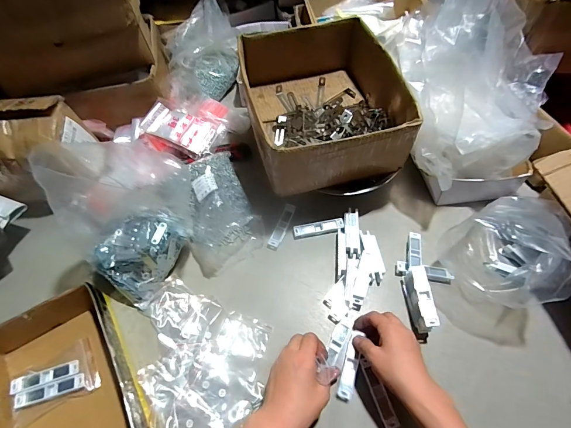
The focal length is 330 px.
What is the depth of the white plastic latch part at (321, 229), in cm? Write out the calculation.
Edge pixels: (293, 233), (343, 223)
Physical span ≈ 9.9 cm
Span in pixels = √((343 − 293)² + (233 − 223)²) = 51 px
Distance from the camera = focal length × physical span / span in pixels = 330 × 9.9 / 51 = 64.1 cm
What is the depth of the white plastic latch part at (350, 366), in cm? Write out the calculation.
Edge pixels: (357, 330), (343, 401)
Physical span ≈ 10.7 cm
Span in pixels = √((357 − 343)² + (401 − 330)²) = 72 px
Distance from the camera = focal length × physical span / span in pixels = 330 × 10.7 / 72 = 49.0 cm
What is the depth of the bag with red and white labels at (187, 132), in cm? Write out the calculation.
Edge pixels: (134, 128), (226, 128)
Physical span ≈ 20.9 cm
Span in pixels = 226 − 134 = 92 px
Distance from the camera = focal length × physical span / span in pixels = 330 × 20.9 / 92 = 75.0 cm
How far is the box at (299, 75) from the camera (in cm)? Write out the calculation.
Edge pixels: (252, 132), (413, 96)
Physical span ≈ 30.6 cm
Span in pixels = √((413 − 252)² + (132 − 96)²) = 165 px
Distance from the camera = focal length × physical span / span in pixels = 330 × 30.6 / 165 = 61.2 cm
